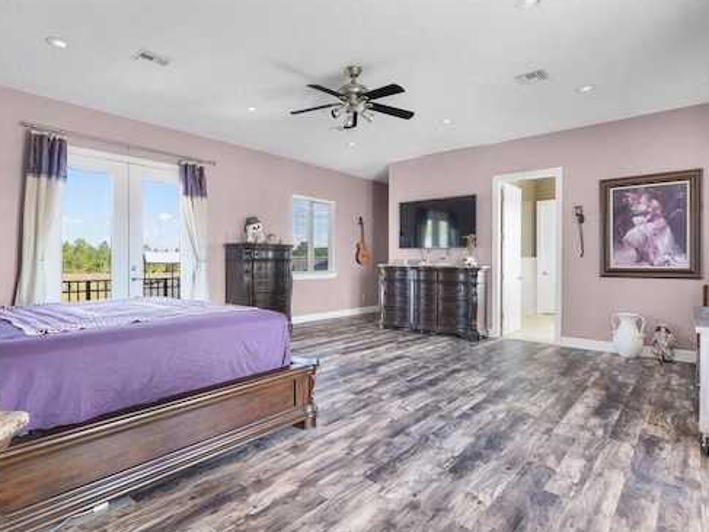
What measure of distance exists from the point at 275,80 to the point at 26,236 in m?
2.95

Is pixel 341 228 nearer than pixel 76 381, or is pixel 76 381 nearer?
pixel 76 381

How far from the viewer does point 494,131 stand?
18.2 feet

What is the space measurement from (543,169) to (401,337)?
3015 millimetres

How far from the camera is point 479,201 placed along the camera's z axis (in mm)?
6222

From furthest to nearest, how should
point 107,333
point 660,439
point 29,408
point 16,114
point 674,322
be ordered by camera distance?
point 674,322
point 16,114
point 660,439
point 107,333
point 29,408

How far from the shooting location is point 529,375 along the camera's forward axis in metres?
4.13

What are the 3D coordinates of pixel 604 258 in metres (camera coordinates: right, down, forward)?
(3.08, -0.09, 5.20)

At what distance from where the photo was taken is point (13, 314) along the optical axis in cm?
256

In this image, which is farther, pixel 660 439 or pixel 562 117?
pixel 562 117

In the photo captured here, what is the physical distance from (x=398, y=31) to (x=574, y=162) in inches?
137

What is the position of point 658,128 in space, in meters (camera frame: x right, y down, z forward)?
(3.49, -1.57, 4.87)

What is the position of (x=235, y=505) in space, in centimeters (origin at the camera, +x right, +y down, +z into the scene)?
(-58, 114, 194)

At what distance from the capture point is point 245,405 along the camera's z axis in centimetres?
245

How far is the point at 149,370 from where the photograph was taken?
2.07 metres

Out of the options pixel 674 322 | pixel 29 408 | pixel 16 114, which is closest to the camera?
pixel 29 408

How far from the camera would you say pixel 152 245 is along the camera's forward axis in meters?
5.16

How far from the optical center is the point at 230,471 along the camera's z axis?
225 centimetres

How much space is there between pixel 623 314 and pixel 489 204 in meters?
2.22

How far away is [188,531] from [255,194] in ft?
17.2

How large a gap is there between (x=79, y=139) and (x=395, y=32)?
3.68 m

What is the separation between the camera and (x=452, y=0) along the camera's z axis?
272 cm
